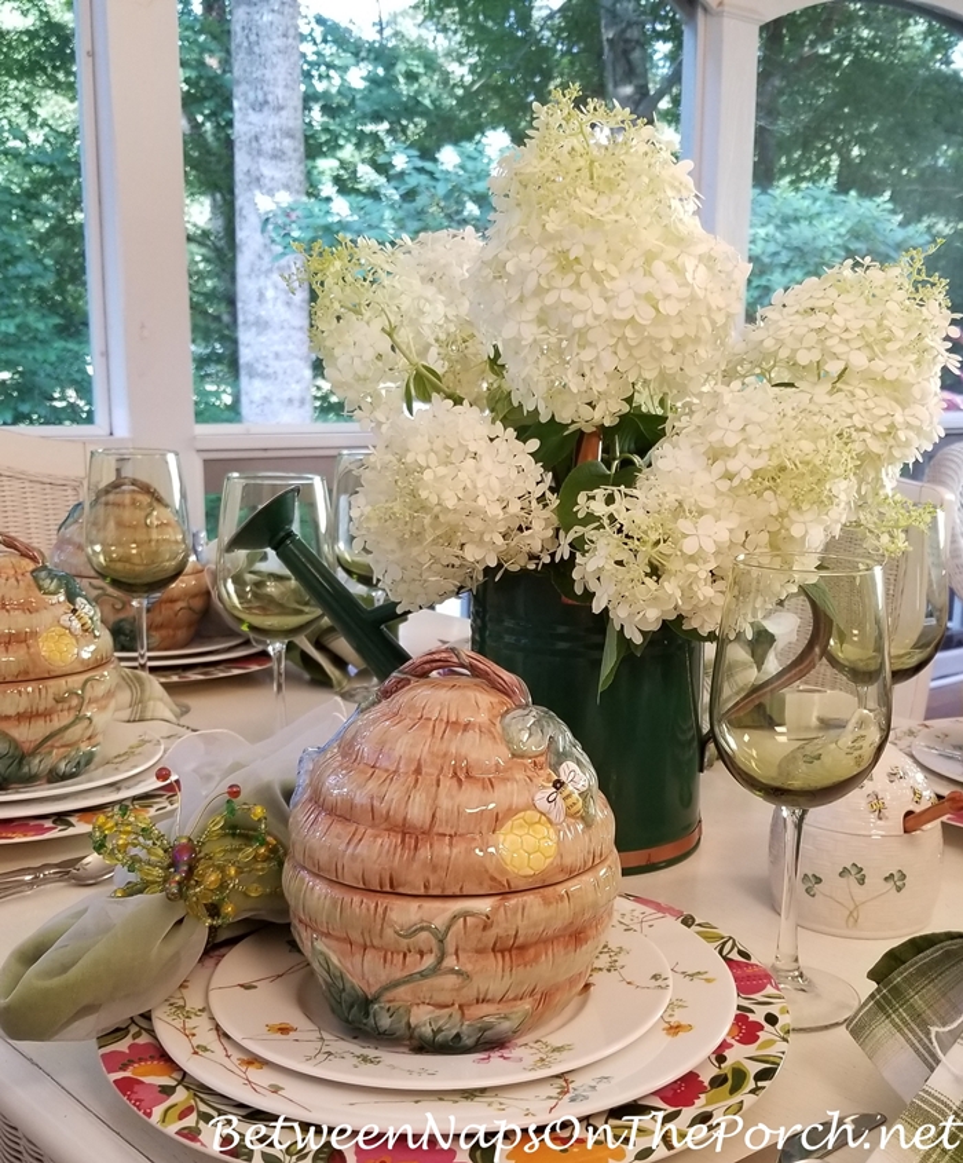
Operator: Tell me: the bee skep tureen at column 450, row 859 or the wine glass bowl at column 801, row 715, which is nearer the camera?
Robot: The bee skep tureen
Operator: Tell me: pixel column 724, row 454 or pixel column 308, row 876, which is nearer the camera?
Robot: Pixel column 308, row 876
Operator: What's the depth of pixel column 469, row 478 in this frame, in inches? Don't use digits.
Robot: Thirty-eight inches
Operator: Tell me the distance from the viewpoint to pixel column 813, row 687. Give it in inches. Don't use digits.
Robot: Thirty-five inches
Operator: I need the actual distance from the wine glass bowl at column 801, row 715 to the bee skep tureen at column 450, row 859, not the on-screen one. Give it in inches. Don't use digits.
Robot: Eight inches
